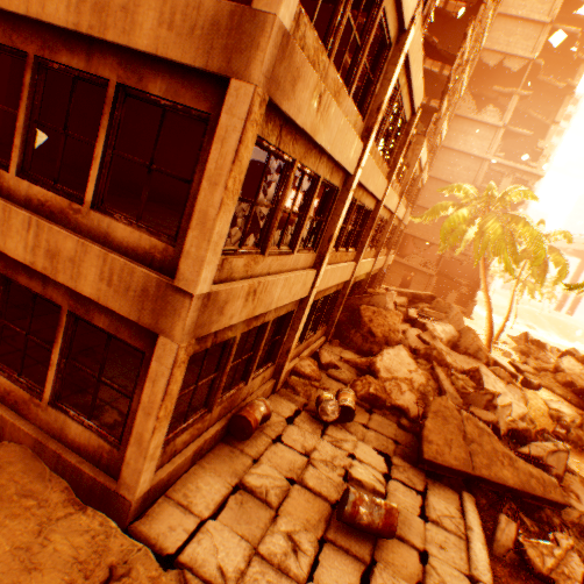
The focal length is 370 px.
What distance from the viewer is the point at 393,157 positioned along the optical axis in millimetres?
12676

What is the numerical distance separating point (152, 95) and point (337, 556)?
6949mm

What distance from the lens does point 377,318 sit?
1480 centimetres

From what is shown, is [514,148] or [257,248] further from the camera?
[514,148]

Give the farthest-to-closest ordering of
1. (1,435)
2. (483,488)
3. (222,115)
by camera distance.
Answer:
1. (483,488)
2. (1,435)
3. (222,115)

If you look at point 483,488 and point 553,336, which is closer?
point 483,488

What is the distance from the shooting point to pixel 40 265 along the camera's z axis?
5.21 meters

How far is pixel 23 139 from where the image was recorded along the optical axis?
17.2 feet

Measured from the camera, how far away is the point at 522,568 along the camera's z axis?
6.93m

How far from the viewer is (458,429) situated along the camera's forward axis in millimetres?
9232

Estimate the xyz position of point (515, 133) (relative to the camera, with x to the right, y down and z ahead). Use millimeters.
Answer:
(21801, -15394, 35297)

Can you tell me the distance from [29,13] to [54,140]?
850 cm

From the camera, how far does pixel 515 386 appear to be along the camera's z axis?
17.1m

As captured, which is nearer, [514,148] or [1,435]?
[1,435]

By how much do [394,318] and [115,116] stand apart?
1251cm

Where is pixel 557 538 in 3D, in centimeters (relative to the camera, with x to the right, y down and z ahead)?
(536, 495, 717)

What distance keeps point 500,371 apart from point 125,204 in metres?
16.9

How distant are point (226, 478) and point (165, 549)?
1.57 m

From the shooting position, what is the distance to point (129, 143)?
1229cm

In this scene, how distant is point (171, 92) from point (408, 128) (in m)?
10.3

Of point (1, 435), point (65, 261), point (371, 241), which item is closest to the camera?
point (65, 261)

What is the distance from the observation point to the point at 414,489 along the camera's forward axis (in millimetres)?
7870

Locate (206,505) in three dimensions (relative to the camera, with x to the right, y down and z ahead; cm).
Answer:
(-132, 333, 583)
